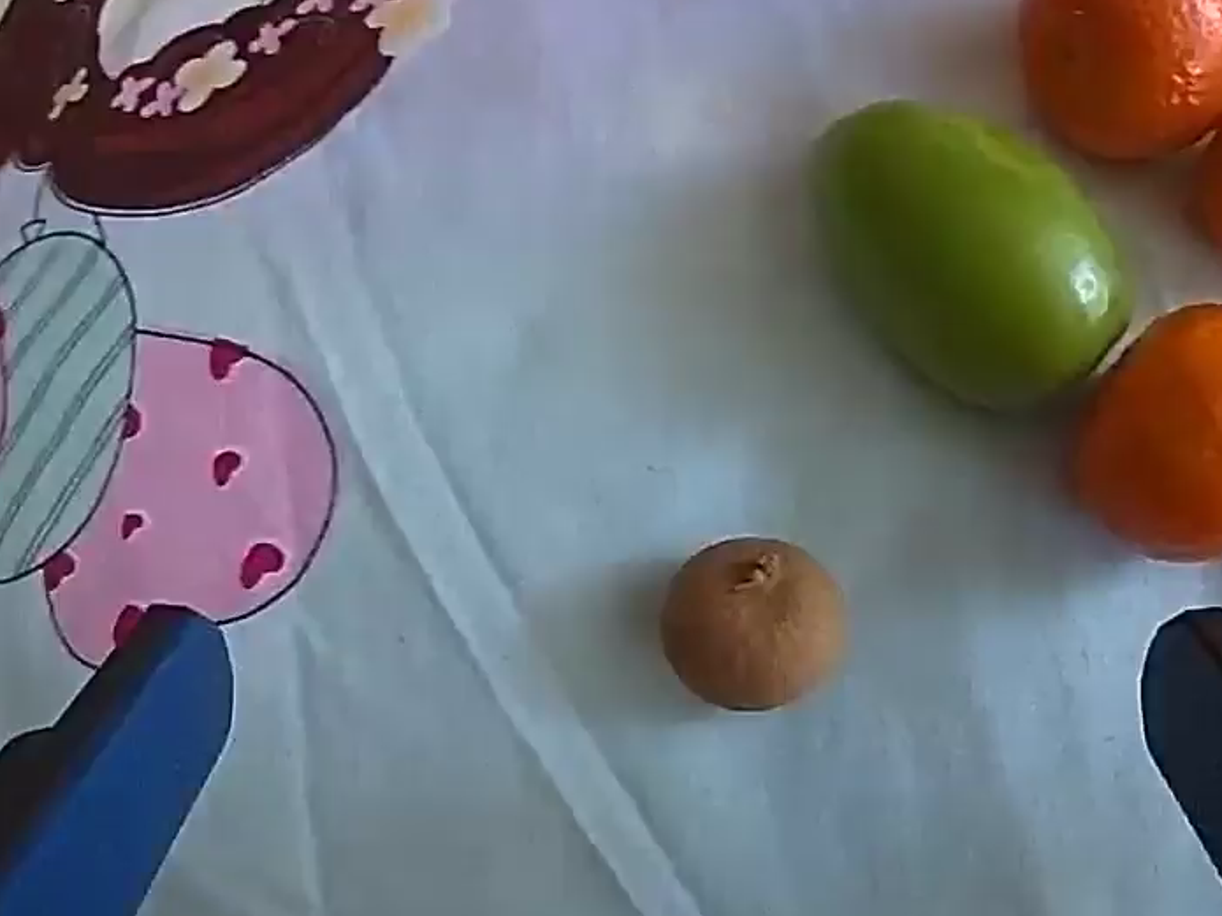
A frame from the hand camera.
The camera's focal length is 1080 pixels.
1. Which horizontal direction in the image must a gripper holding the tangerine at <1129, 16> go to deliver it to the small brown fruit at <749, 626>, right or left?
left
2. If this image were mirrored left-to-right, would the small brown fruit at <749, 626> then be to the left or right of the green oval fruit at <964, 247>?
right
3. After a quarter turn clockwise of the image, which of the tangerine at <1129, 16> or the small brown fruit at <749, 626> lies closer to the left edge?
the small brown fruit
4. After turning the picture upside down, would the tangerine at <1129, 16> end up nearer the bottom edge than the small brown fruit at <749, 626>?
yes
